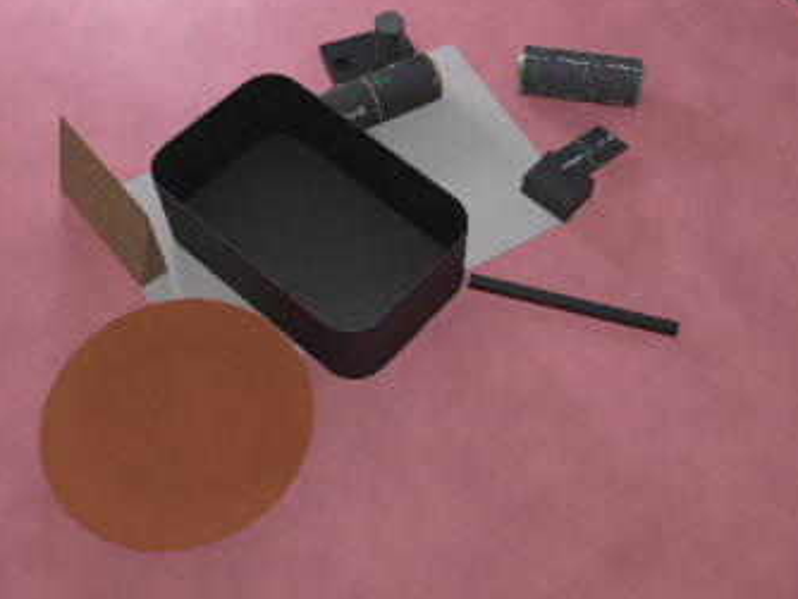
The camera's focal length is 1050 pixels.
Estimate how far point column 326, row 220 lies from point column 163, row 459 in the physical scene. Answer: 283 mm
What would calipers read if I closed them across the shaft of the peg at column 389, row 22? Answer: 32 mm
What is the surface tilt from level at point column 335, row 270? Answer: 0°
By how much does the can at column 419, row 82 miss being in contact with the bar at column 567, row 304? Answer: 198 mm
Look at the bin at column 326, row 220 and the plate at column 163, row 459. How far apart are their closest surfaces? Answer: 7 mm
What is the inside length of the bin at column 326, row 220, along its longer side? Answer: 270 mm
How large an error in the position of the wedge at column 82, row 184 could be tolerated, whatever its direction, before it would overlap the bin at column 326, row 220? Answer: 24 mm
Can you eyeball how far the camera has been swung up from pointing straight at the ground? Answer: 29°
